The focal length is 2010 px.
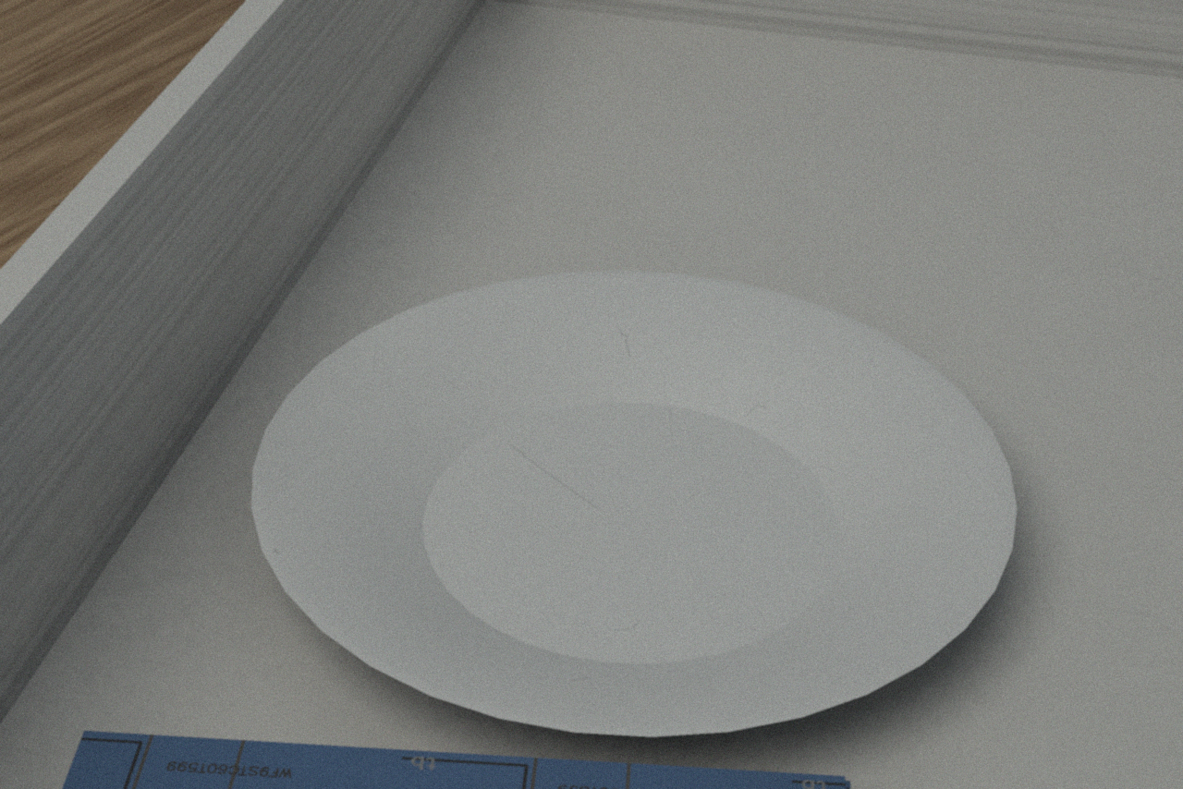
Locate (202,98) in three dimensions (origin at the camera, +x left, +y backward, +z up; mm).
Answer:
(81, -417, 61)

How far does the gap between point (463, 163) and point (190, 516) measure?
0.162m

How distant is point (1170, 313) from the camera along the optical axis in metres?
0.489

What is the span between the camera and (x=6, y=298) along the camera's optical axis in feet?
1.149

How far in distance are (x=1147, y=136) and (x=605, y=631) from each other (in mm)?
265

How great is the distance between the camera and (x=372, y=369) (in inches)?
17.13

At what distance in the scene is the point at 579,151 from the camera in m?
0.551

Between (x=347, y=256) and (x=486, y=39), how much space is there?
0.132 m

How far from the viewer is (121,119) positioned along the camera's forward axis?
56.8 cm

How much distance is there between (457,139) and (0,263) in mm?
129

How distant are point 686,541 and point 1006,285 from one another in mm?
136

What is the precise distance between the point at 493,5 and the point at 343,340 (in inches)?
7.63

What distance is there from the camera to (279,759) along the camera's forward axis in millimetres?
339

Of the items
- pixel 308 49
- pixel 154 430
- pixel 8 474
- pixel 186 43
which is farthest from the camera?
pixel 186 43

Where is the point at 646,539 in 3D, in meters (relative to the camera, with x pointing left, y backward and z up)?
(-0.011, -0.407, -0.029)

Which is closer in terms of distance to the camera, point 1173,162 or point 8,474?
point 8,474

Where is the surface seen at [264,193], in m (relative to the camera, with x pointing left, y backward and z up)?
(0.075, -0.462, 0.046)

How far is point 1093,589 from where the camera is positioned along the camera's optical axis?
1.322 ft

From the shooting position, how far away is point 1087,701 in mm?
376

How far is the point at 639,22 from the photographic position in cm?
62.1

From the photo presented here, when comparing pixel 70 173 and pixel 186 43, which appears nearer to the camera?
pixel 70 173

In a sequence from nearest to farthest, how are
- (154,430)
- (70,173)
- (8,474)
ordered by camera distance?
(8,474) < (154,430) < (70,173)
